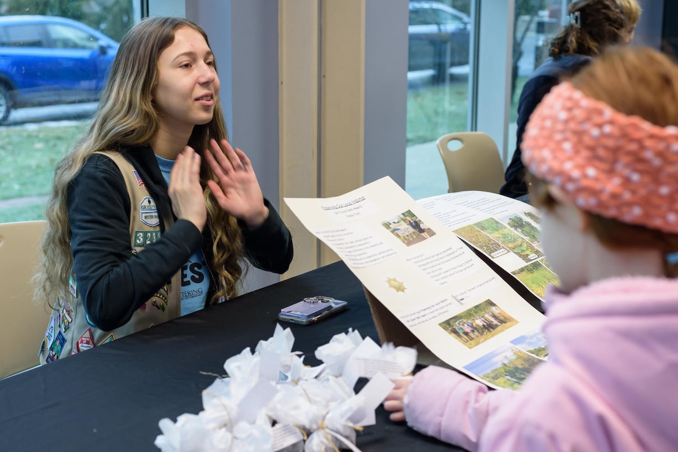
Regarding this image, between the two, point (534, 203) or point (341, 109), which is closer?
point (534, 203)

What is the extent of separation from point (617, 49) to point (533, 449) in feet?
1.38

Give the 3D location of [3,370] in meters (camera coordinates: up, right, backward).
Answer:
(-0.33, -0.76, -1.80)

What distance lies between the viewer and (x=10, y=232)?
1.86 meters

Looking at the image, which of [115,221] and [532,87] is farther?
[532,87]

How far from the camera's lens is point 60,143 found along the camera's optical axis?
9.14ft

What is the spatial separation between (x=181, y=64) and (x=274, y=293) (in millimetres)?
563

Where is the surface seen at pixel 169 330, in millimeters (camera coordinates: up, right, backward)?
(-196, -318, -1487)

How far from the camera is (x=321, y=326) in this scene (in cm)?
151

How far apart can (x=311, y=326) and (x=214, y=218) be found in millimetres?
449

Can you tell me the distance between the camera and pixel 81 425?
43.9 inches

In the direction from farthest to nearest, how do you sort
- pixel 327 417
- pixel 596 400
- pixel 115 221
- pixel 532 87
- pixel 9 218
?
1. pixel 532 87
2. pixel 9 218
3. pixel 115 221
4. pixel 327 417
5. pixel 596 400

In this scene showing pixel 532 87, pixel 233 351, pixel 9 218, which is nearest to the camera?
pixel 233 351

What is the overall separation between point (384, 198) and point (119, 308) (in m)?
0.55

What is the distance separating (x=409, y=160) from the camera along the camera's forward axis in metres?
4.48

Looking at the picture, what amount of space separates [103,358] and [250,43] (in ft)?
6.03

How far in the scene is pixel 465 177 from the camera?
331 centimetres

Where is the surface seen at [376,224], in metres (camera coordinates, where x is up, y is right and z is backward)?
(0.00, 0.07, -1.48)

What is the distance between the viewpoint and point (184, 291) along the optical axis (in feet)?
5.85

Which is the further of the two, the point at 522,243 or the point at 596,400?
the point at 522,243

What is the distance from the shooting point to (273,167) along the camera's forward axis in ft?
10.3

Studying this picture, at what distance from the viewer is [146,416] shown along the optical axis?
114 cm

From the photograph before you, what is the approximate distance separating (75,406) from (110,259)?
0.45 m
